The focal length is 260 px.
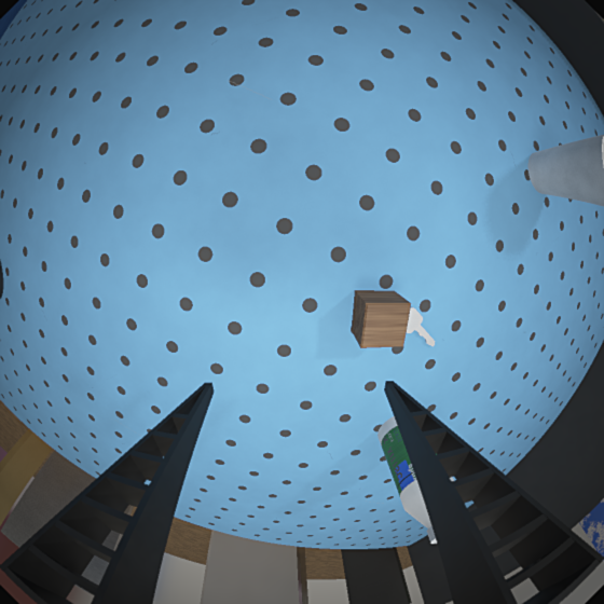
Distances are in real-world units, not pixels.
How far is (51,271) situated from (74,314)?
0.06 meters

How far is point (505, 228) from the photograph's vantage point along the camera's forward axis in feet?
0.65

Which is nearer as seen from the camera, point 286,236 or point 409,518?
point 286,236

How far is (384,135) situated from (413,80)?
0.07 meters

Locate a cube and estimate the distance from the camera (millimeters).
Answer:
(380,318), 180 millimeters

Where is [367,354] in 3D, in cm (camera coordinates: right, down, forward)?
(6.0, 4.9, 23.0)

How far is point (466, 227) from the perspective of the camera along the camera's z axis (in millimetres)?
196

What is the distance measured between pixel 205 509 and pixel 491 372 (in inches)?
19.31

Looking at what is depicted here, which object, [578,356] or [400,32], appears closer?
[400,32]

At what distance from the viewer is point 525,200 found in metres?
0.19

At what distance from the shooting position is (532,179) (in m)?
0.18

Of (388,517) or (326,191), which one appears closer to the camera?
(326,191)

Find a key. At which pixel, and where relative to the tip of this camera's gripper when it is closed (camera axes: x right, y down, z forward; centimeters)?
(417,327), offset (10.8, -1.7, 10.7)

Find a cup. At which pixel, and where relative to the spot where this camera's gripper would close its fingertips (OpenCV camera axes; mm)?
(556, 179), offset (250, -160, 28)

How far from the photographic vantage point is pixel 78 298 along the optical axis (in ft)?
0.65

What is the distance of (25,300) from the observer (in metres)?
0.19

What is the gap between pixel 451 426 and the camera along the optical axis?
276 mm

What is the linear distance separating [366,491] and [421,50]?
554mm

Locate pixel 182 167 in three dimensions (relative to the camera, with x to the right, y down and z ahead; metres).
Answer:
(-0.095, -0.107, 0.171)

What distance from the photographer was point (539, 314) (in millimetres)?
231
